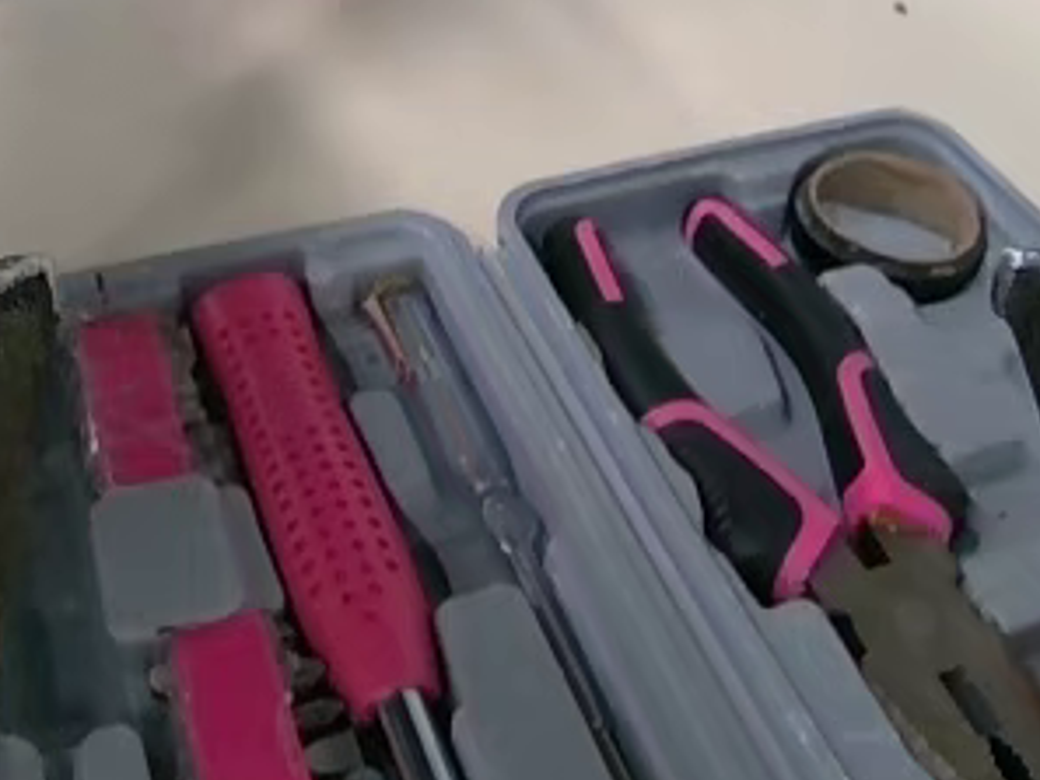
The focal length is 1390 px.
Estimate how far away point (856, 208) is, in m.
0.317
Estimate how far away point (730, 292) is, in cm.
29.7
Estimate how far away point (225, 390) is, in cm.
26.7
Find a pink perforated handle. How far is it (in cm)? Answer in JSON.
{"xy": [320, 505], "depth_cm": 24.1}
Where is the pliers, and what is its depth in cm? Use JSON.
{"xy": [866, 550], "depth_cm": 24.3}
